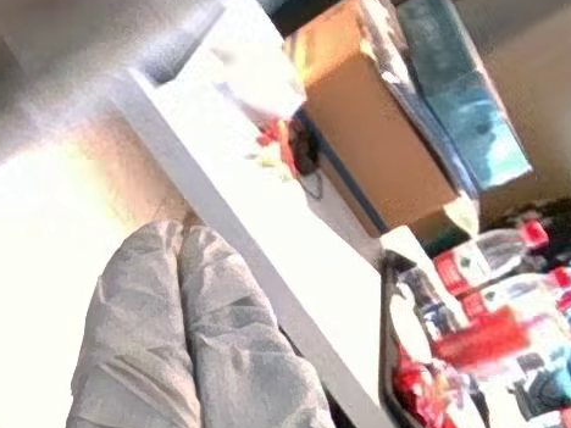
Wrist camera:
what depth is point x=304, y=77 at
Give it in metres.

The distance between the lens and point x=304, y=77 is 1.179 metres.

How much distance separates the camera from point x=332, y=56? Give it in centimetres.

The distance from the camera to point x=332, y=56 is 116.9 centimetres.

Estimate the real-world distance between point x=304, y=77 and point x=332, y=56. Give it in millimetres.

Going straight from point x=304, y=77 to point x=332, y=56 covers 46 millimetres.

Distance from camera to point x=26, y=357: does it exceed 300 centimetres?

No.

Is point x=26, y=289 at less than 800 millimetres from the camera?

No.

